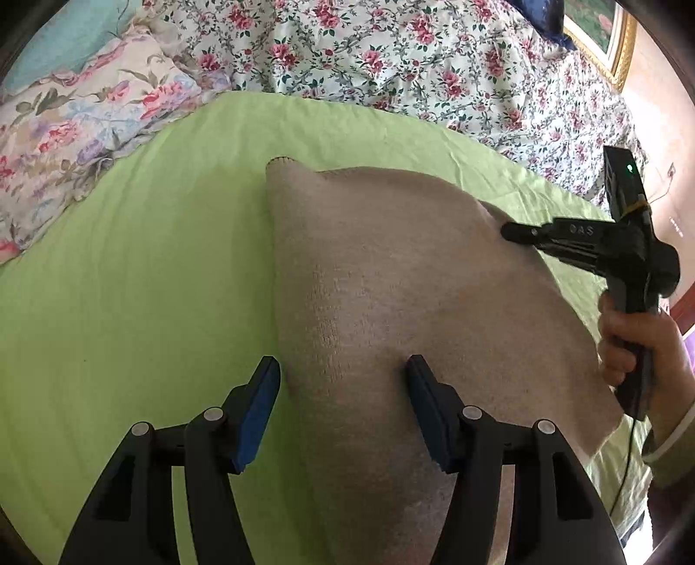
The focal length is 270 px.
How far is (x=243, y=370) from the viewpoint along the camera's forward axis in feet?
0.483

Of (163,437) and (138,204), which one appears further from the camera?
(138,204)

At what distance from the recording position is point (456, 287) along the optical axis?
0.151 m

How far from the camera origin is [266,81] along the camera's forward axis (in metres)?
0.343

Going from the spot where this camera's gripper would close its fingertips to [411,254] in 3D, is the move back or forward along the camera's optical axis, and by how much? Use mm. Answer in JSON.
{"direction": "forward", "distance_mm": 31}

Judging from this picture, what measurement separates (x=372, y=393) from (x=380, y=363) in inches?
0.58

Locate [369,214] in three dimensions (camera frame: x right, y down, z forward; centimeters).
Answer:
(1.9, -5.3, 18.0)

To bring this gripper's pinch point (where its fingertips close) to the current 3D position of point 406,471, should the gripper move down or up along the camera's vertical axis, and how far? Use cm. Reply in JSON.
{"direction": "down", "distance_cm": 3.7}

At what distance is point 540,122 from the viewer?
0.358 meters

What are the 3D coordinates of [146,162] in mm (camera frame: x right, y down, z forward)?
(-232, -153, 229)

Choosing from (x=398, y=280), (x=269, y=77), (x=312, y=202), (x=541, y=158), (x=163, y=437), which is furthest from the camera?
(x=541, y=158)

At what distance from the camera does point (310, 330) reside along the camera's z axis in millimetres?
122

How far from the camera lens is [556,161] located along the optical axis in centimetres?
42.8

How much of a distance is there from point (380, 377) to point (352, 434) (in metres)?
0.028

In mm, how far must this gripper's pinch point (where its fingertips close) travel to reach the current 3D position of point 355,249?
64

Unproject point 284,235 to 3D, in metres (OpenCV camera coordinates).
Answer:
(-0.036, -0.035, 0.161)

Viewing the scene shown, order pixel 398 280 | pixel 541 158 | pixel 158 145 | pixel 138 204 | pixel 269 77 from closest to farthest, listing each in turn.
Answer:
pixel 398 280, pixel 138 204, pixel 158 145, pixel 269 77, pixel 541 158

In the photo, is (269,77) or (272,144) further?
(269,77)

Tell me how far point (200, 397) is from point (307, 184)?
16.7 cm

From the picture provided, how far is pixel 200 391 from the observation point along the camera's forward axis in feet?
0.437

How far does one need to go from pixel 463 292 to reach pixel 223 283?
160mm

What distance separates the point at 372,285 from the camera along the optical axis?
0.464ft

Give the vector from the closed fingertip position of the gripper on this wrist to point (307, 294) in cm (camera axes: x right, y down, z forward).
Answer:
(-1.7, -3.4, 0.3)

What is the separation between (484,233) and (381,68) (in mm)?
350

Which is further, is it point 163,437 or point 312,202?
point 312,202

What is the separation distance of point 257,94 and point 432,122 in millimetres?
308

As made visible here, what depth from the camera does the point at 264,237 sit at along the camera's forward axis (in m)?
0.208
